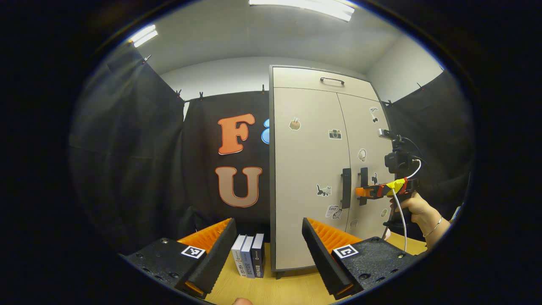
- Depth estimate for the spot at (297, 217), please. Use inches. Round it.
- 15 inches.
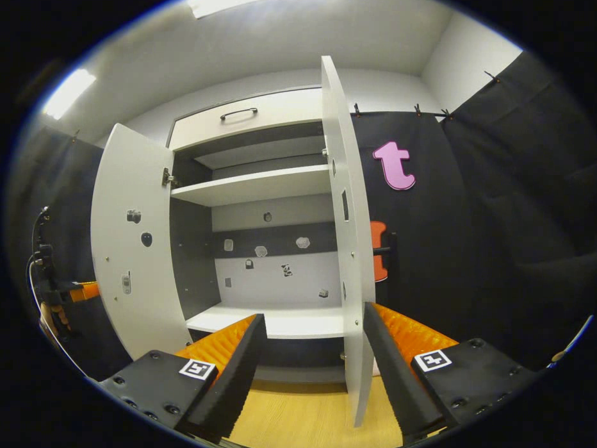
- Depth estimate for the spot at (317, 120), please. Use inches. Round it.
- 8 inches.
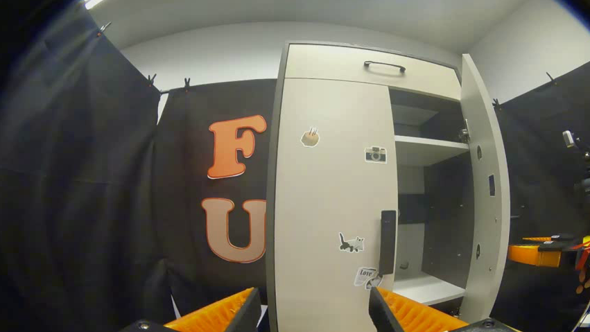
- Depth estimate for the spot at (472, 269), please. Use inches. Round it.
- 14 inches.
